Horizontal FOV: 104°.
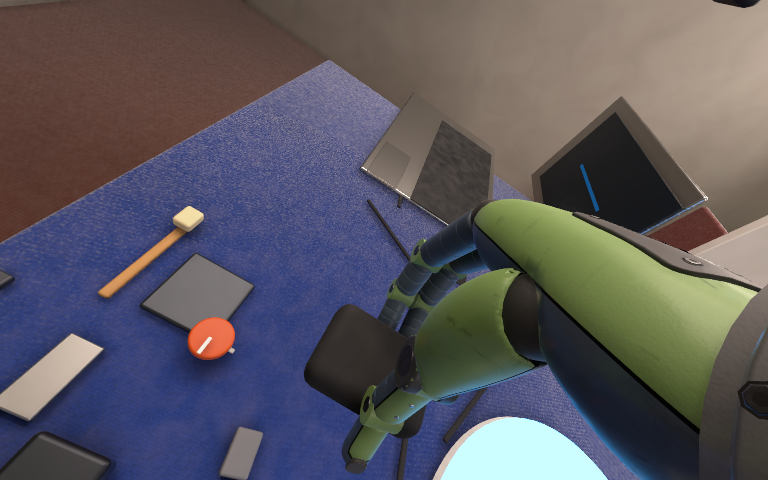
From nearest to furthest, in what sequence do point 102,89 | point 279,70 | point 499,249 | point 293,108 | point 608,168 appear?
point 499,249 < point 293,108 < point 608,168 < point 102,89 < point 279,70

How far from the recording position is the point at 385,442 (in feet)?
1.822

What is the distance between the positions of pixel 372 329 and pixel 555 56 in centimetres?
300.8

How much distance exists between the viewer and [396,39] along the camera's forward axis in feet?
8.638

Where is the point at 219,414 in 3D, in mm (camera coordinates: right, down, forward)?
(-255, 271, 468)

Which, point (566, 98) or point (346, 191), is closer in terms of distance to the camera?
point (346, 191)

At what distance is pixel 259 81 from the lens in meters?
2.227

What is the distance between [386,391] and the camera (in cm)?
12.7

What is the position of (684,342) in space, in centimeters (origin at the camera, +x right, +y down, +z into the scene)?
(4.5, 1.5, 4.5)

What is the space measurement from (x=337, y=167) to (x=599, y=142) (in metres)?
1.060

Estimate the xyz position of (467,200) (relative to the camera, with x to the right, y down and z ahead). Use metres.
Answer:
(0.315, -0.149, 1.138)

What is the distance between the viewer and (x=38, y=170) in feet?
3.995

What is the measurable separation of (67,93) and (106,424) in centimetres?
184.0

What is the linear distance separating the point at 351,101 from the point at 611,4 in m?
2.242

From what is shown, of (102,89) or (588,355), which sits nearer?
(588,355)

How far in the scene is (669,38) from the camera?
7.024ft

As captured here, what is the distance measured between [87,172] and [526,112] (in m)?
3.044

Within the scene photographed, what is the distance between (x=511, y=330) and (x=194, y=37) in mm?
2909

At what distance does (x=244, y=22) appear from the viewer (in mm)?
2596

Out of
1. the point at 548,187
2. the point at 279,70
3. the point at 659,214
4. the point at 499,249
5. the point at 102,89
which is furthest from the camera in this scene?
the point at 279,70

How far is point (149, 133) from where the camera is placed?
5.088 ft

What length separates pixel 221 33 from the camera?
2346 millimetres

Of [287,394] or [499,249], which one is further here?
[287,394]
